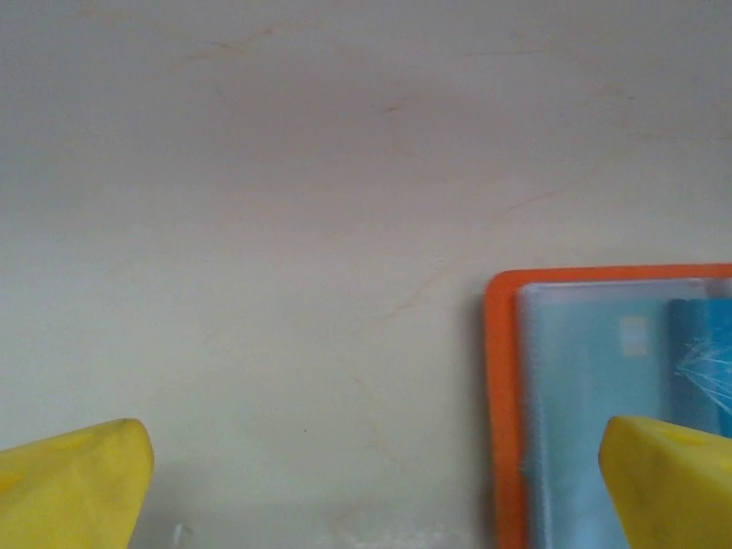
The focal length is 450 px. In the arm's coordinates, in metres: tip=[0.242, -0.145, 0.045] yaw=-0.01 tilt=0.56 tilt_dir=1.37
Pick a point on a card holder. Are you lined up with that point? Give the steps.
Card holder: at (504, 399)
Spot straight below the gripper: (360, 411)
Gap right in the picture ≈ 0.041 m
Gap up in the picture ≈ 0.003 m
Picture right, in the arm's axes = (cos(yaw), sin(yaw)) = (cos(-0.01), sin(-0.01)) = (1.000, -0.010)
Picture up, in the arm's axes = (-sin(yaw), cos(yaw)) = (0.010, 1.000)
Move = gap right × picture right + gap up × picture up = 0.041 × (1.000, -0.010) + 0.003 × (0.010, 1.000) = (0.041, 0.003) m
New position = tip + move = (0.242, -0.145) + (0.041, 0.003) = (0.283, -0.142) m
Distance to move = √(0.041² + 0.003²) = 0.041 m
Lined up (within 0.02 m)? 0.041 ≥ 0.02, so no
